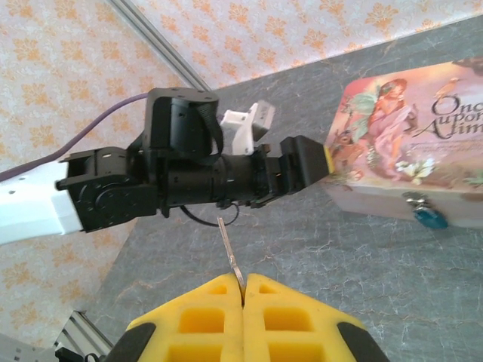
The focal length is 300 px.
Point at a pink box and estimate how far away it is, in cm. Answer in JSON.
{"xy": [400, 128], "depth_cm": 33.7}
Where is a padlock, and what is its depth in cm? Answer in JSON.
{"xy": [431, 217], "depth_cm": 31.5}
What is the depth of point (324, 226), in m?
0.43
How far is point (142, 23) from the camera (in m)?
0.81
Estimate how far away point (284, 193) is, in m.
0.33
